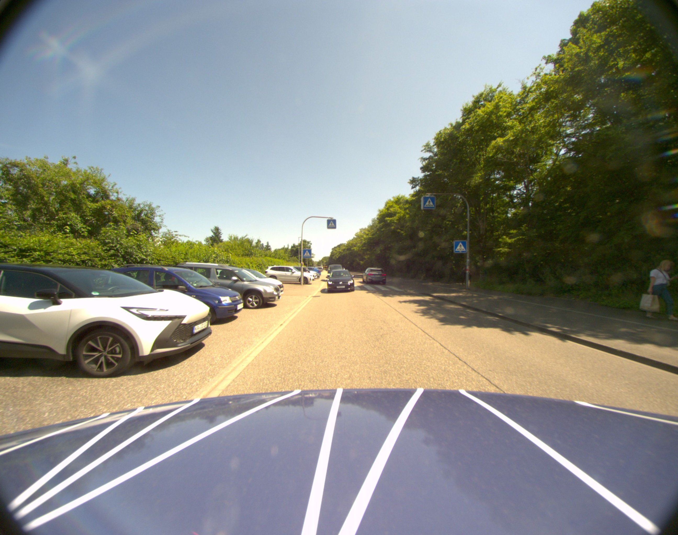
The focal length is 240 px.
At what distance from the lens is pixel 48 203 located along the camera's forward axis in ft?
34.3

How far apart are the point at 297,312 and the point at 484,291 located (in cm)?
1220

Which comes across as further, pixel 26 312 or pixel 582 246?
pixel 582 246

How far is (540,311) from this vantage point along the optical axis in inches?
340

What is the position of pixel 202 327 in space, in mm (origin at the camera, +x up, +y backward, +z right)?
(-1068, -4416, -2560)

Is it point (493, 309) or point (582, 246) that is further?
point (582, 246)

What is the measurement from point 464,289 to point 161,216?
884 inches

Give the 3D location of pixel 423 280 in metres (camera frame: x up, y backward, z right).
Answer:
(-1.15, -26.23, 9.18)

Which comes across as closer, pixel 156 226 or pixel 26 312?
pixel 26 312

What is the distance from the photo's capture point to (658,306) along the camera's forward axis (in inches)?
252

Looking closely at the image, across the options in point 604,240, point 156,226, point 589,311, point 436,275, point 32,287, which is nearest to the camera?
point 32,287

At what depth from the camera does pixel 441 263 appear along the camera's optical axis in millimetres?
23924

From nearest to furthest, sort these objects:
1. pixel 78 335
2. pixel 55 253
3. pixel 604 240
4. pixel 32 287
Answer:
1. pixel 78 335
2. pixel 32 287
3. pixel 55 253
4. pixel 604 240

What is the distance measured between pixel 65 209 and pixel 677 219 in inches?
953

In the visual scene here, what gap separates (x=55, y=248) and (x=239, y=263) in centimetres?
1282

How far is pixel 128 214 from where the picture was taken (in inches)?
465

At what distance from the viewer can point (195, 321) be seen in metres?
4.15

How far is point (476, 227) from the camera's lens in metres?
18.7

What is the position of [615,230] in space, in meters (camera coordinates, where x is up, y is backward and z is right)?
(1.48, -8.78, 10.16)

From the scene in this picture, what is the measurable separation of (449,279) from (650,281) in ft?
57.2

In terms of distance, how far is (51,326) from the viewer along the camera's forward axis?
3.19 metres

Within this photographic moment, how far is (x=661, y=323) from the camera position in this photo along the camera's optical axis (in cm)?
664

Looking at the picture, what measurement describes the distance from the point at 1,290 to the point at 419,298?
14249 mm
